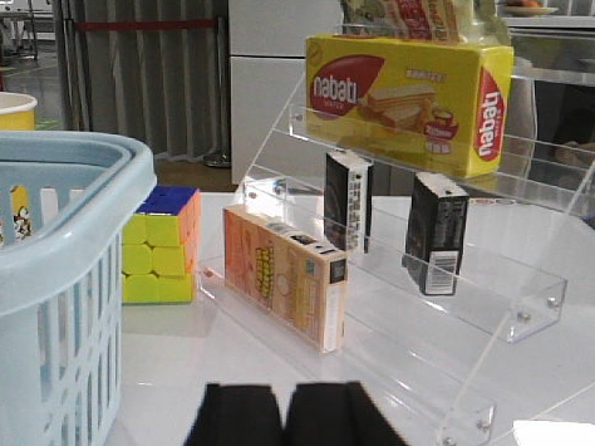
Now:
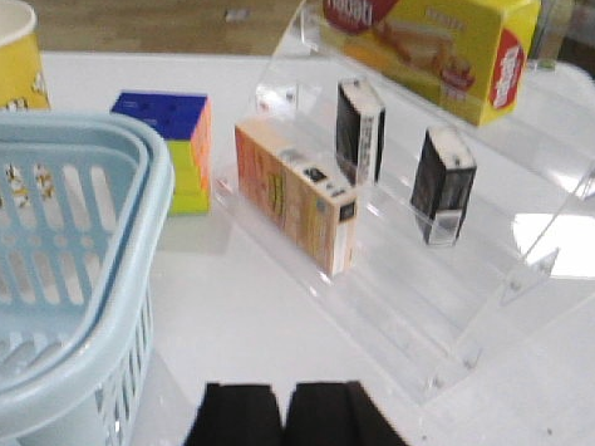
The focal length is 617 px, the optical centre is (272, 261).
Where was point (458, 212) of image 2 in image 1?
[454, 253]
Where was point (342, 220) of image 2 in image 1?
[332, 282]
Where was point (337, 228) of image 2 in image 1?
[327, 289]
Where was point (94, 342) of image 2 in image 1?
[44, 248]
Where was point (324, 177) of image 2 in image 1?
[313, 241]
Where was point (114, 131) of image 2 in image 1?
[100, 144]
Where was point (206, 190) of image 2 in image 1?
[191, 277]
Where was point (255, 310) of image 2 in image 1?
hidden
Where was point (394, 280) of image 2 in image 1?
[392, 357]
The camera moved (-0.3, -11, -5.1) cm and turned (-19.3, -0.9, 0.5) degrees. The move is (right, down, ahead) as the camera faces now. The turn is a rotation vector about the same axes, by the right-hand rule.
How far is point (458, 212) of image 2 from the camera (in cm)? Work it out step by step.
Same point in image 1: (454, 253)
Lens distortion: small
Corrected for the turn = (454, 253) rotated by (19.3, 0.9, -0.5) degrees = (476, 33)
Shift in y = 33 - 212 = -179 px
Pixels from centre = 33 - 261 = -228 px
Depth = (focal length * move down - pixels from centre * move ahead) / shift = (617 * (-11) - (-228) * (-5.1)) / (-179) = (-6787 - 1162.8) / (-179) = -7949.8 / (-179) = 44.4 cm
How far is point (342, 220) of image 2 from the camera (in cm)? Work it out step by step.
Same point in image 1: (332, 282)
Lens distortion: small
Corrected for the turn = (332, 282) rotated by (19.3, 0.9, -0.5) degrees = (344, 67)
Shift in y = 67 - 220 = -153 px
Pixels from centre = 67 - 261 = -194 px
Depth = (focal length * move down - pixels from centre * move ahead) / shift = (617 * (-11) - (-194) * (-5.1)) / (-153) = (-6787 - 989.4) / (-153) = -7776.4 / (-153) = 50.8 cm
